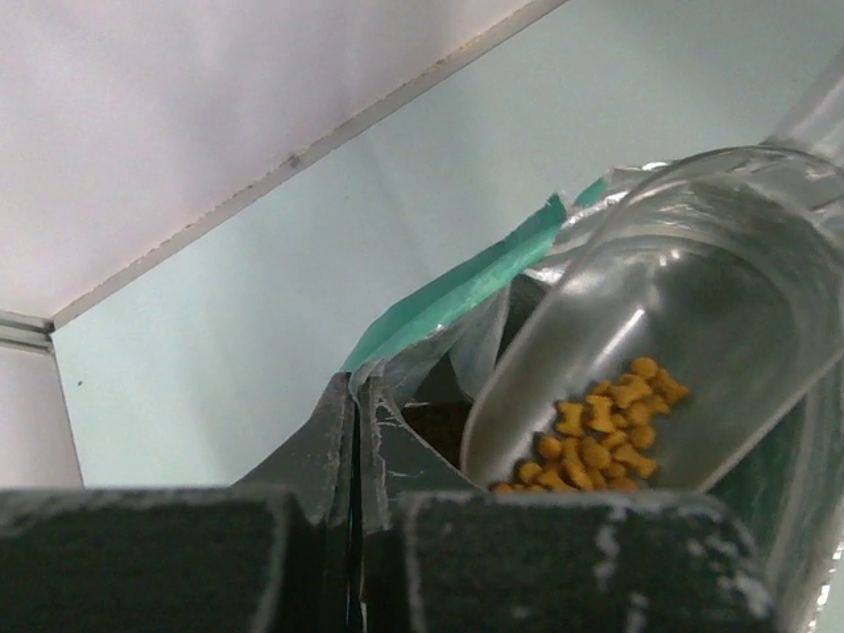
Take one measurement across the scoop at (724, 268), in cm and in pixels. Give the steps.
Actual span ≈ 5.8 cm
Edge pixels: (640, 184), (826, 370)
Span in the image = √((826 - 640)² + (370 - 184)²) = 263 px
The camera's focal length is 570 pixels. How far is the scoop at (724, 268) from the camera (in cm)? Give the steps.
Distance from the camera = focal length · actual span / span in the image = 570 · 5.8 / 263 = 12.6 cm
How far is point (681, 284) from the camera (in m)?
0.140
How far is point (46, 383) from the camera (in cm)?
66.8
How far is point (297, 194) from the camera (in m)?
0.573
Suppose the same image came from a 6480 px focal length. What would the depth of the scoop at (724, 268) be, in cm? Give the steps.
Distance from the camera = focal length · actual span / span in the image = 6480 · 5.8 / 263 = 142.9 cm
